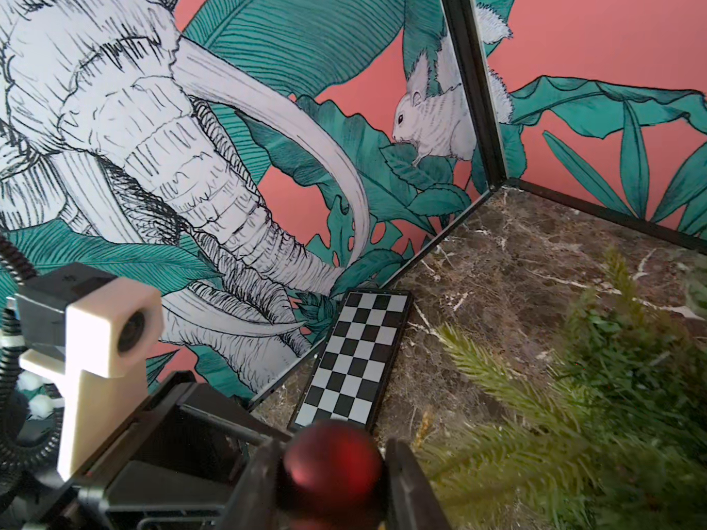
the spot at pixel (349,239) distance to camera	27 inches
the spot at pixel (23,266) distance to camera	6 inches
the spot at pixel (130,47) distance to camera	16 inches
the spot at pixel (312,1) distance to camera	19 inches
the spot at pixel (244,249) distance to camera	23 inches
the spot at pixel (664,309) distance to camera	19 inches
